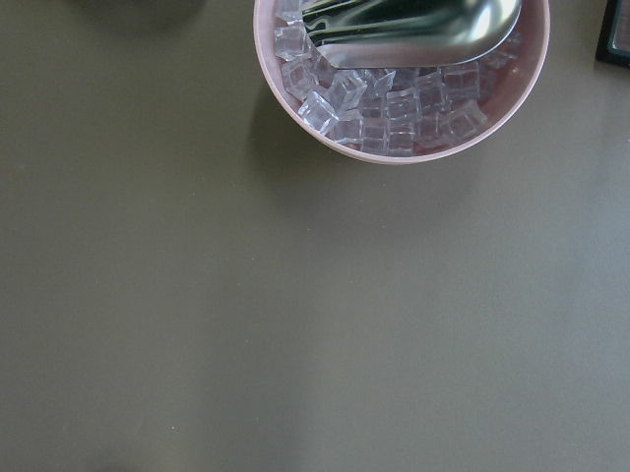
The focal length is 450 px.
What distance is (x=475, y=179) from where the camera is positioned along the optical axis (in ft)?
1.275

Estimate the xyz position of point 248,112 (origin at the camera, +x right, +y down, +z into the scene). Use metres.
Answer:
(-0.060, -0.108, 0.401)

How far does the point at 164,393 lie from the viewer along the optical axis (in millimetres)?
383

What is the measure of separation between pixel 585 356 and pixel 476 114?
0.219m

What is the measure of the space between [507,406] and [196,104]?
1.207 feet

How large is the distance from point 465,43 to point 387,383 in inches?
10.41

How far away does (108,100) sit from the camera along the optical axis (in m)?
0.407

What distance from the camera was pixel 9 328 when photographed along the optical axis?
39.2 cm

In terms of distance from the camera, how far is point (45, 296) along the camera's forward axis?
0.394 m

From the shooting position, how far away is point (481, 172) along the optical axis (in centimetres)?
38.9

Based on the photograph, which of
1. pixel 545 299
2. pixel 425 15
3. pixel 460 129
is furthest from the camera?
pixel 545 299

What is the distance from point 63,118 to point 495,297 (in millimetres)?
408

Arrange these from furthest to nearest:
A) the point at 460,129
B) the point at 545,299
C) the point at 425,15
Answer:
the point at 545,299, the point at 460,129, the point at 425,15

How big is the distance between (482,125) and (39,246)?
376 mm

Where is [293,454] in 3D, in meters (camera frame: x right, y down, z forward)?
(-0.018, 0.181, 0.374)

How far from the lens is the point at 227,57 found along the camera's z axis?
0.406 m

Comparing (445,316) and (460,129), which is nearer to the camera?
(460,129)

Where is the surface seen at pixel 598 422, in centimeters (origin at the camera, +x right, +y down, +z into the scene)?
(22.9, 15.3, 36.8)

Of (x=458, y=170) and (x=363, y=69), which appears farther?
(x=458, y=170)

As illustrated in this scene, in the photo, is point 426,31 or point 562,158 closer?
point 426,31

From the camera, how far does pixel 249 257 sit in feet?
1.280

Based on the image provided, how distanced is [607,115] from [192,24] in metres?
0.373

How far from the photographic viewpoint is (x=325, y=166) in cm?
39.5
